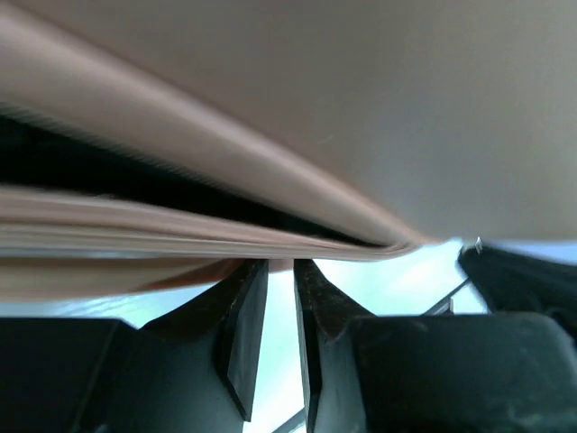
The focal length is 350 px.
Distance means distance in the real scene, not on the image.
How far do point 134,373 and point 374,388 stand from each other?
3.1cm

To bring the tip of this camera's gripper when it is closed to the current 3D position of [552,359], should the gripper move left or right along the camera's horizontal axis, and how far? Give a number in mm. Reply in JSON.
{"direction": "right", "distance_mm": 30}

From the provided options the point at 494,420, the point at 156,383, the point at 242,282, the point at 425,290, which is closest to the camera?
the point at 494,420

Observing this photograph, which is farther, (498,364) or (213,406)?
(213,406)

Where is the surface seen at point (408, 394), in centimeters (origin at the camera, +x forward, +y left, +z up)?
(3.0, -1.0, -1.5)

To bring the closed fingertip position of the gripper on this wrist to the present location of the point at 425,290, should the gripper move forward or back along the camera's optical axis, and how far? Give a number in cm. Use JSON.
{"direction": "forward", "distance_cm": 33.3}

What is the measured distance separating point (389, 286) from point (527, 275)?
0.23 m

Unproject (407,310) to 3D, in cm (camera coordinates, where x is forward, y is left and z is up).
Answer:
(44.5, -15.1, -11.9)

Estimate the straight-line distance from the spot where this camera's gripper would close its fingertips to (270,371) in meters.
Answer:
0.16

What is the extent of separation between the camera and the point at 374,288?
383 millimetres

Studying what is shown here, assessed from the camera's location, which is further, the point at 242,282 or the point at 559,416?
the point at 242,282

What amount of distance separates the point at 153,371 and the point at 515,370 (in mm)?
43

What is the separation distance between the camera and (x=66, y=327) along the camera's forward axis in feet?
0.11

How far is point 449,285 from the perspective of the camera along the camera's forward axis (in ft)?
1.78

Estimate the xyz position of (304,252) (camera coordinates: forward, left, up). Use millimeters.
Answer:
(135, -6, -13)

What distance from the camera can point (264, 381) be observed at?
270 mm

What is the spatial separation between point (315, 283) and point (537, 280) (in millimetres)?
138

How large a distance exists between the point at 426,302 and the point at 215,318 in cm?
46.3

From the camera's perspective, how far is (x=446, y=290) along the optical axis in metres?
0.53

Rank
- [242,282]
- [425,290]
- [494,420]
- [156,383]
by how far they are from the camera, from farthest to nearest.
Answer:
[425,290] > [242,282] > [156,383] > [494,420]

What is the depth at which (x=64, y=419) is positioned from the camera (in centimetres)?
3.2

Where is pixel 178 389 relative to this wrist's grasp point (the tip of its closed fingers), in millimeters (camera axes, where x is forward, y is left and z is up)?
(-94, 12, -11)

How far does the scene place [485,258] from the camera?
194mm

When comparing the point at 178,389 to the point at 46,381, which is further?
the point at 178,389

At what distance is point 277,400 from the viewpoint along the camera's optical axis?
0.28 meters

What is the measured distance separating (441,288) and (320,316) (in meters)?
0.49

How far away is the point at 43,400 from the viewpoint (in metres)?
0.03
